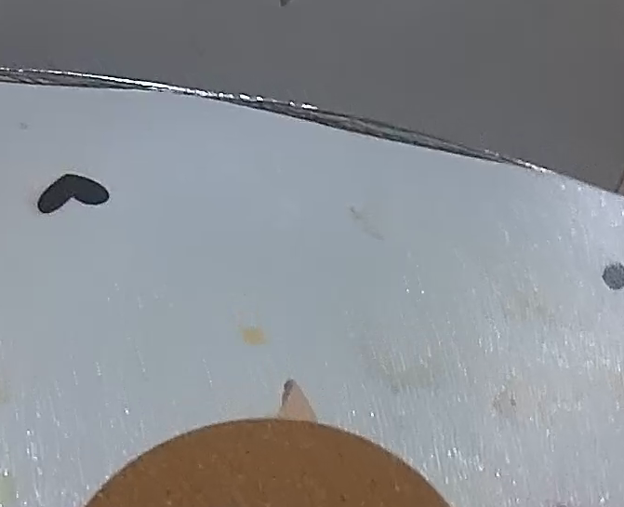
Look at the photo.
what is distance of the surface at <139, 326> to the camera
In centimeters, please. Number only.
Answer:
22.0
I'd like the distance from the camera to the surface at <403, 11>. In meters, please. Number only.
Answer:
0.934
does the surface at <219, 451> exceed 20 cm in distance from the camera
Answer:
no
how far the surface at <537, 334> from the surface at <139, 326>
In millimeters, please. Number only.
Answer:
154
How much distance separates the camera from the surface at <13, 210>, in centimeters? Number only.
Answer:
25.8
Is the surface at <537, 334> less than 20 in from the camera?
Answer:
yes
